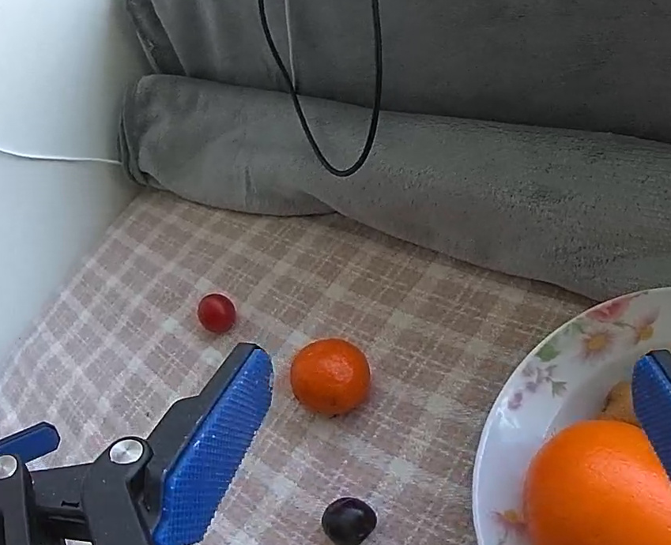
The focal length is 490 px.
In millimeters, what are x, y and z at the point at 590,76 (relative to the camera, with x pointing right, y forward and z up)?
(119, 196, 94)

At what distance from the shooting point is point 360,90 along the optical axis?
0.992 feet

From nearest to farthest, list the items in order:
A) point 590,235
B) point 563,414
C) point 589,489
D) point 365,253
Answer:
point 589,489 < point 563,414 < point 590,235 < point 365,253

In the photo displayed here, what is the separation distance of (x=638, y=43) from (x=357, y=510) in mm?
245

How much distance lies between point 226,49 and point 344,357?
0.885 feet

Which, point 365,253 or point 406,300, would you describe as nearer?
point 406,300

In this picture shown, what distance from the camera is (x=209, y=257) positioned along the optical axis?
36.6 cm

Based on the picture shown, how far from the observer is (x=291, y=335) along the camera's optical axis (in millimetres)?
296

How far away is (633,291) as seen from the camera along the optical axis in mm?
211

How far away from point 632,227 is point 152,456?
8.64 inches

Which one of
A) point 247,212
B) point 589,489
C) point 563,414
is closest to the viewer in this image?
point 589,489

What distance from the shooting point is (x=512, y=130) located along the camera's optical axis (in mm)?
235

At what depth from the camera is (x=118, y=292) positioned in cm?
38.4

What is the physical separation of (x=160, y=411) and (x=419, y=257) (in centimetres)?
19.6

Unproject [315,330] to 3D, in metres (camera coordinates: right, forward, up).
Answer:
(-0.012, 0.292, -0.035)

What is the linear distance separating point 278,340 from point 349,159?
0.118m

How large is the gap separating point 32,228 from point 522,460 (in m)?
0.447

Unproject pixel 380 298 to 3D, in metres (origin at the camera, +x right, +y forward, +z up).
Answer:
(0.027, 0.291, -0.015)

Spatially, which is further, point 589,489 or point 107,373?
point 107,373

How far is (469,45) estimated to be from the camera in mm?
226

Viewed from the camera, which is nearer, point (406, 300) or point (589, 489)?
point (589, 489)

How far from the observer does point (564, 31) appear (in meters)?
0.187

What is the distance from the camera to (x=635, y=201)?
0.198 meters
